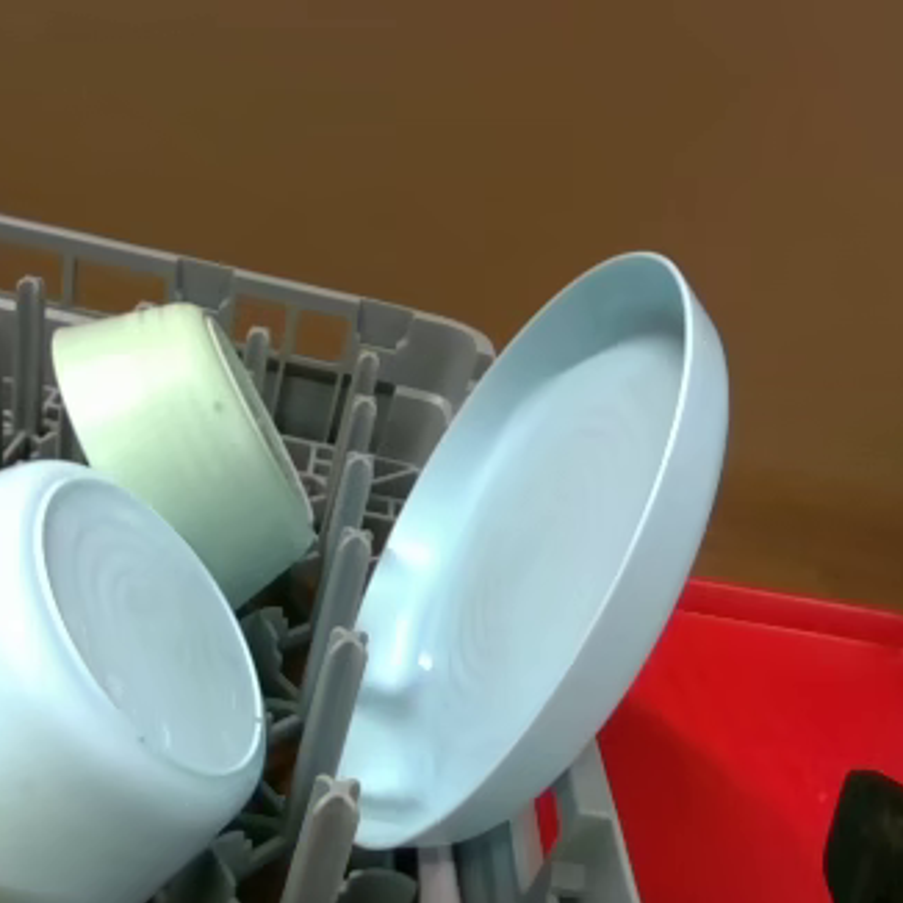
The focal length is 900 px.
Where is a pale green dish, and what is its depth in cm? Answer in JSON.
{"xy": [170, 419], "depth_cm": 26.9}
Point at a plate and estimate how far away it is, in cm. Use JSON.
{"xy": [535, 566], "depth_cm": 28.3}
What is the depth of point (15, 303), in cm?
43.2
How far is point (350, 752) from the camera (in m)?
0.291
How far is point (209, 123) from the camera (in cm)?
53.7
